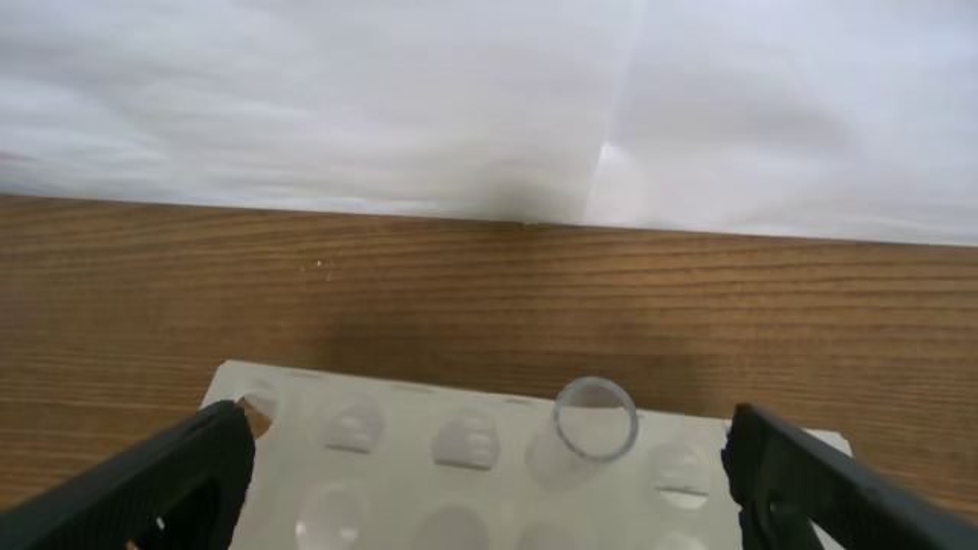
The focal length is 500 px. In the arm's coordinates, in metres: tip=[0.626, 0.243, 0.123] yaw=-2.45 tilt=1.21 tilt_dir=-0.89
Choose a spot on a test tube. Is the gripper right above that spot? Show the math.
Test tube: at (589, 433)
Spot straight below the gripper: (495, 481)
Offset right in the picture ≈ 0.025 m
Offset up in the picture ≈ 0.013 m
Picture right, in the arm's axes = (cos(yaw), sin(yaw)) = (cos(-2.45), sin(-2.45)) = (-0.770, -0.638)
Picture up, in the arm's axes = (-sin(yaw), cos(yaw)) = (0.638, -0.770)
Move = offset right × picture right + offset up × picture up = 0.025 × (-0.770, -0.638) + 0.013 × (0.638, -0.770) = (-0.011, -0.026) m
Target = tip + move = (0.626, 0.243) + (-0.011, -0.026) = (0.615, 0.217) m
Distance to move = √((-0.011)² + (-0.026)²) = 0.028 m
Lined up (within 0.02 m)? 0.028 ≥ 0.02, so no
